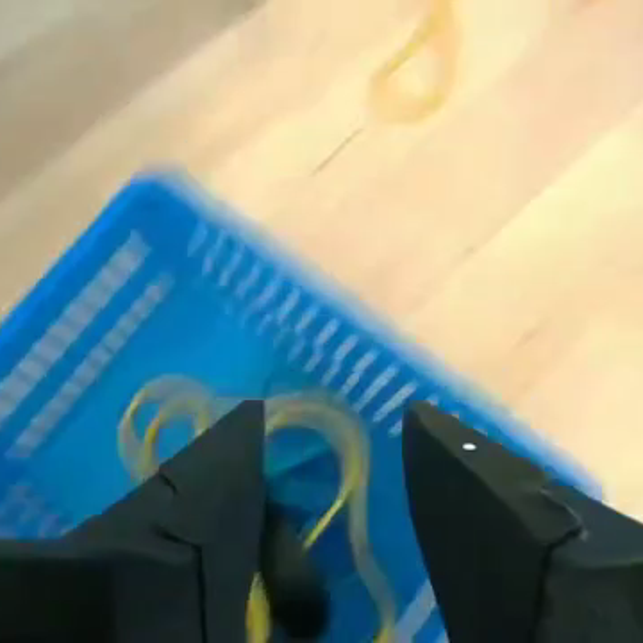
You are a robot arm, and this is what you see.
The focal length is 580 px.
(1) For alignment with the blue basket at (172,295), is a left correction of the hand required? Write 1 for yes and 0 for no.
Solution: 1
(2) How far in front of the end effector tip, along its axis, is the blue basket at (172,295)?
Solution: 10.5 cm
